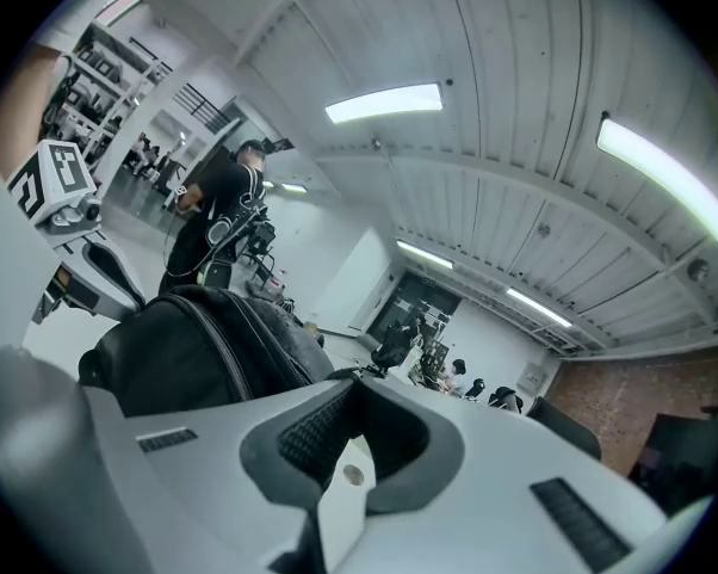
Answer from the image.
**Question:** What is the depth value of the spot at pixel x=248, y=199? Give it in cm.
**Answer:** 92.3

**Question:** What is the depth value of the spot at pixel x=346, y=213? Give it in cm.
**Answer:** 368.3

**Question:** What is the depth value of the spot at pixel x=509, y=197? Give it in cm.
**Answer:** 149.5

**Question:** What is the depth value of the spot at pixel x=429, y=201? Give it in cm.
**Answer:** 245.8

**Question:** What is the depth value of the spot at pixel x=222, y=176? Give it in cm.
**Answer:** 77.0

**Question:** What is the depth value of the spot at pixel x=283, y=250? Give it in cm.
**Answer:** 405.3

